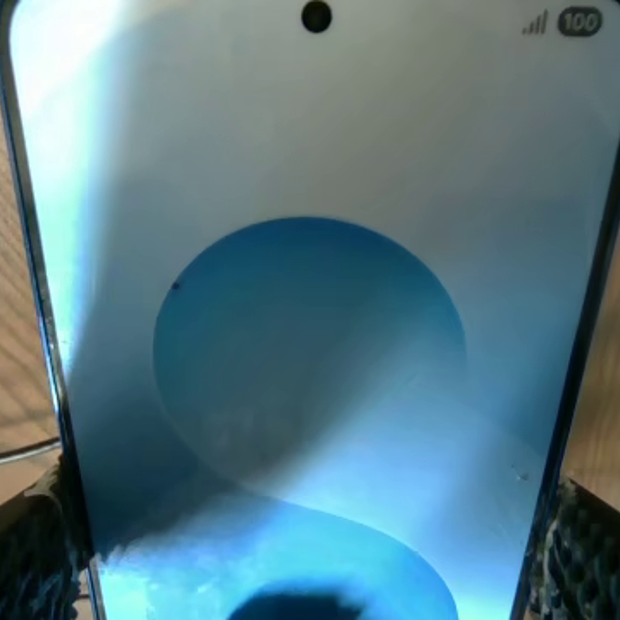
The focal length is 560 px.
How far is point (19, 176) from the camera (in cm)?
7.2
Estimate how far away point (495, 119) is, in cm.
6.5
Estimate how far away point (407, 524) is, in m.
0.090
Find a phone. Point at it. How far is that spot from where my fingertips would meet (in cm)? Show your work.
Where the fingertips would meet: at (306, 508), depth ≈ 9.5 cm
Phone: at (321, 174), depth ≈ 7.0 cm
Ahead = object depth - fingertip depth = 7.0 - 9.5 = -2.5 cm
Right of the fingertips ≈ 0.2 cm
Down from the fingertips ≈ -5.1 cm
Distance = √(ahead² + right² + down²) = √((-2.5)² + 0.2² + (-5.1)²) = 5.7 cm
